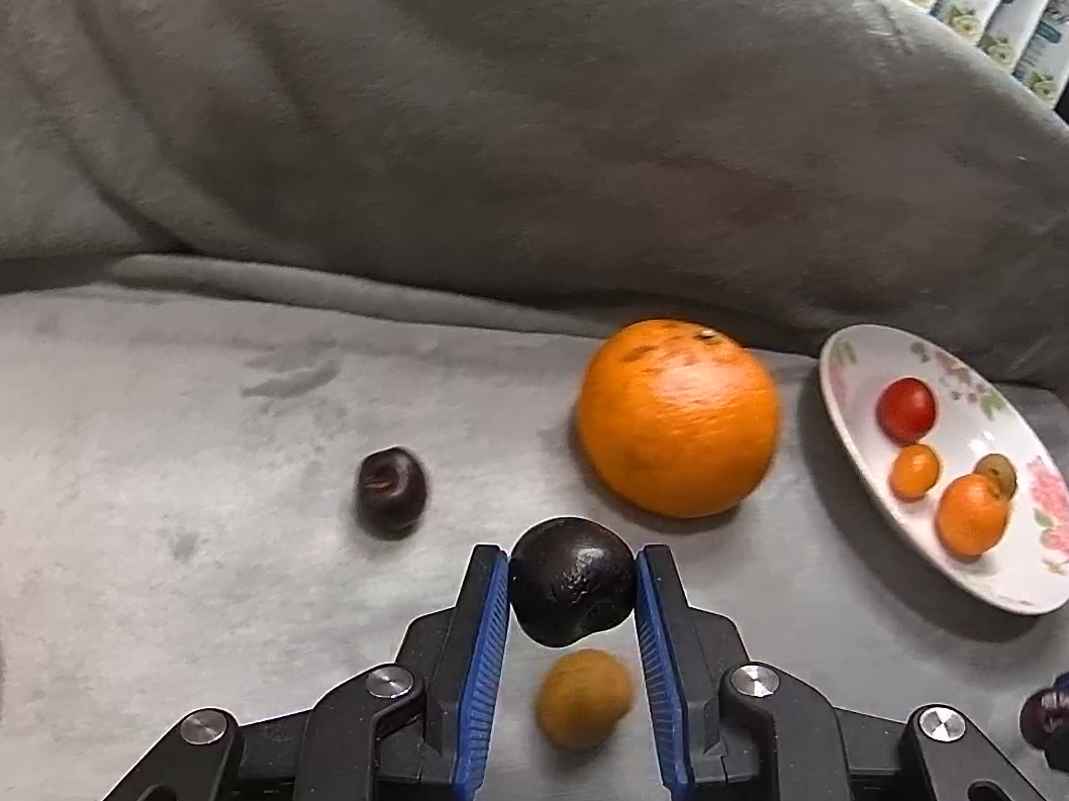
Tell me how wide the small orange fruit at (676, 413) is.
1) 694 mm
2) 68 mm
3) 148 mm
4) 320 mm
2)
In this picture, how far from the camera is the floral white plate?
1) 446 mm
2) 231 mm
2)
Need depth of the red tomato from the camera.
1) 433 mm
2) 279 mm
2)
